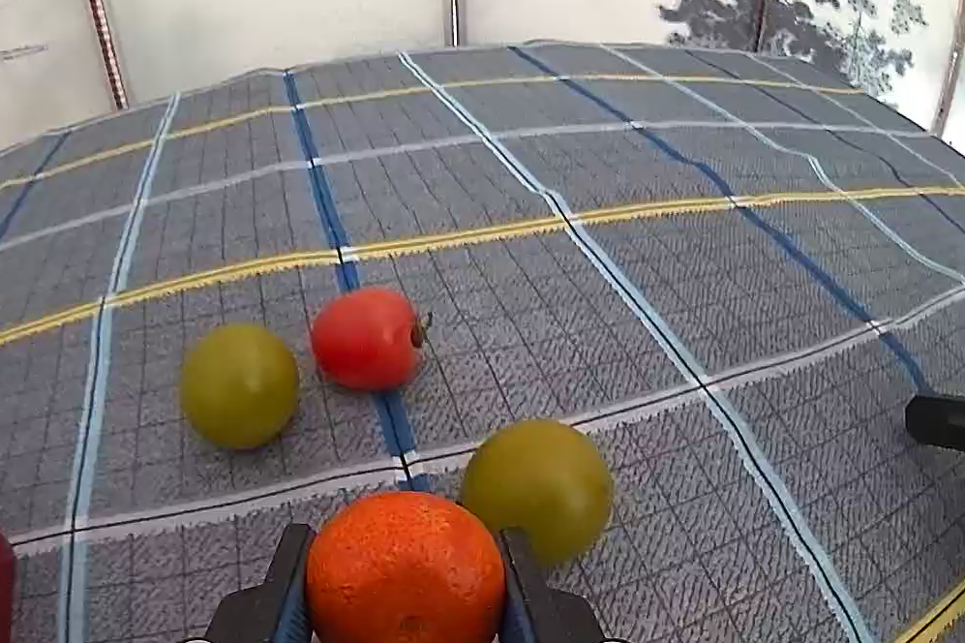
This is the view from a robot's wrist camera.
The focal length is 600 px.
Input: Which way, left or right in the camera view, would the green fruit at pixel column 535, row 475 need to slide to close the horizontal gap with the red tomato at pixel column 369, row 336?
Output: left
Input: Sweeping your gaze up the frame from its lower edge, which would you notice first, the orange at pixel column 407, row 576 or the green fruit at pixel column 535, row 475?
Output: the orange
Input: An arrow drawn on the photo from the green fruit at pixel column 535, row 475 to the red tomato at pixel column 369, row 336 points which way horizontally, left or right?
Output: left
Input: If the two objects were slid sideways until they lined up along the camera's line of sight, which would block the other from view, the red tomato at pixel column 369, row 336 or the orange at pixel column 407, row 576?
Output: the orange
